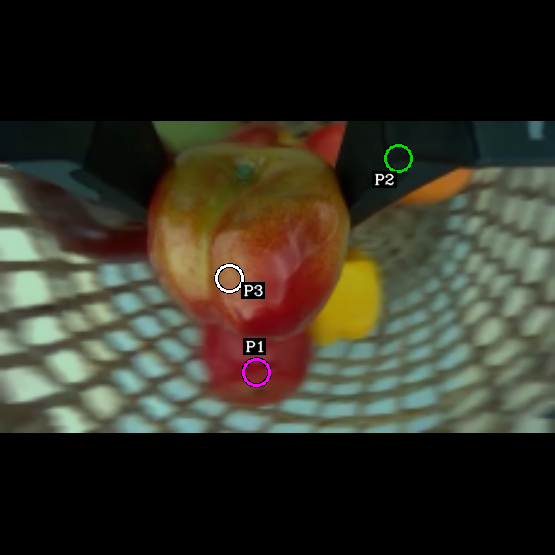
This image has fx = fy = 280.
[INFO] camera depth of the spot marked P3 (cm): 7.3
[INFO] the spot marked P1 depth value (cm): 16.0
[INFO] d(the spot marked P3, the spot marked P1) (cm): 10.3
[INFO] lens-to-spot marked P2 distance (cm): 5.5
